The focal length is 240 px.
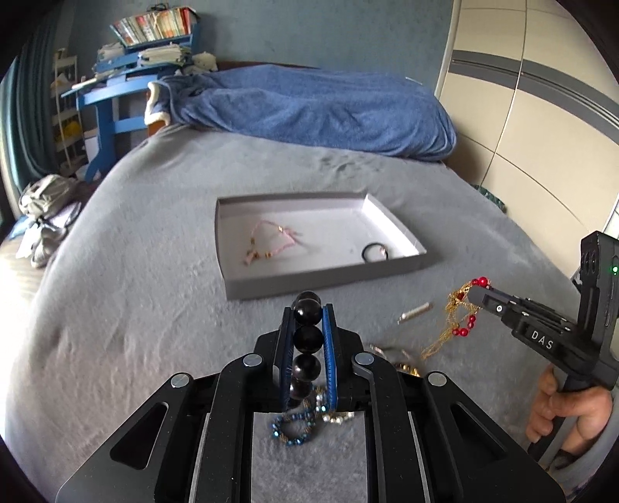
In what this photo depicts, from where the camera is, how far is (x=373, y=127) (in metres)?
0.887

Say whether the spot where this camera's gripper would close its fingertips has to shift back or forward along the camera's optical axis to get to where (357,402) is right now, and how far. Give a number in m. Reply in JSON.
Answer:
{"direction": "back", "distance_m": 0.065}

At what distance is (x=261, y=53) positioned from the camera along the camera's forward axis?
1165mm

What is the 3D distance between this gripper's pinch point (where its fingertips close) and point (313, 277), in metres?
0.144

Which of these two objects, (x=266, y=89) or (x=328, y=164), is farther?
(x=266, y=89)

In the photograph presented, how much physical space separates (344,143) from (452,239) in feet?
2.057

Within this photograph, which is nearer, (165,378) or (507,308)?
(507,308)

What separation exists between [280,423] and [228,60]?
1.838 meters

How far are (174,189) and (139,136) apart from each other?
152.8 centimetres

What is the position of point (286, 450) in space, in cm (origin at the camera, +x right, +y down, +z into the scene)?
(-2.0, 16.3, 15.0)

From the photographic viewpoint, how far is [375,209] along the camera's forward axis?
0.448 metres

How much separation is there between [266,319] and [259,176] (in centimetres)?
37.9

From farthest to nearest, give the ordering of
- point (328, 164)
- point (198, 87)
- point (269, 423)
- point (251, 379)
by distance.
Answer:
point (198, 87) → point (328, 164) → point (269, 423) → point (251, 379)

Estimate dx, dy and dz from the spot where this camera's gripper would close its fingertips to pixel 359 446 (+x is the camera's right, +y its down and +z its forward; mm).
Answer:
(45, 135, 28)

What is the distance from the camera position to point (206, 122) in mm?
769

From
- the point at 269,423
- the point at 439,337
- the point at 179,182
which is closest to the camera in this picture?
the point at 269,423

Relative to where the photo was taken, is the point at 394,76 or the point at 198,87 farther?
the point at 394,76

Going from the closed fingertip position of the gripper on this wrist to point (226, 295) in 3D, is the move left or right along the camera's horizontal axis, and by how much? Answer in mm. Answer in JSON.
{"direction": "left", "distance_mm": 92}

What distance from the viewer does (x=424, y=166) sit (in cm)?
89.6

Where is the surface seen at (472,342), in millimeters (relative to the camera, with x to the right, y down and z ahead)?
(226, 120, 258)

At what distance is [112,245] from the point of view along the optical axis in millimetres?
276

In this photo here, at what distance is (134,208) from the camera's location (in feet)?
1.164

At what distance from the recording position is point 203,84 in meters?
0.846

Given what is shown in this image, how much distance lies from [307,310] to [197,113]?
96.0 cm

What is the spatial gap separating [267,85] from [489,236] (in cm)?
109.6

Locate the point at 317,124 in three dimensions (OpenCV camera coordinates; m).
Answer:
(0.030, -0.527, 0.852)

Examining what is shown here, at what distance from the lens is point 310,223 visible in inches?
15.98
